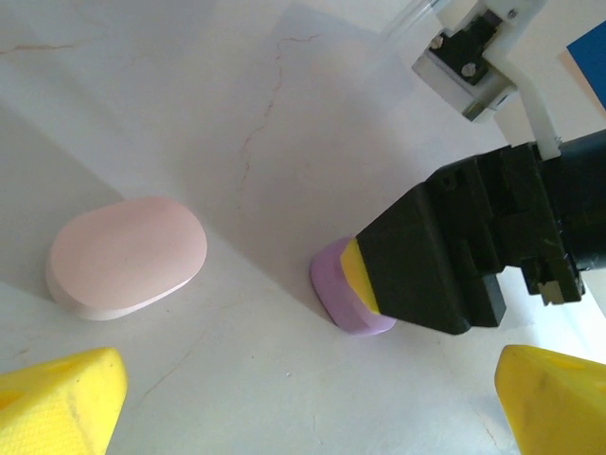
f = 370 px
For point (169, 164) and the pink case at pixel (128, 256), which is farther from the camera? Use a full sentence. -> Between point (169, 164) and the pink case at pixel (128, 256), the one lying at greater depth is point (169, 164).
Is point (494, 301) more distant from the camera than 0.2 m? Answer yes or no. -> no
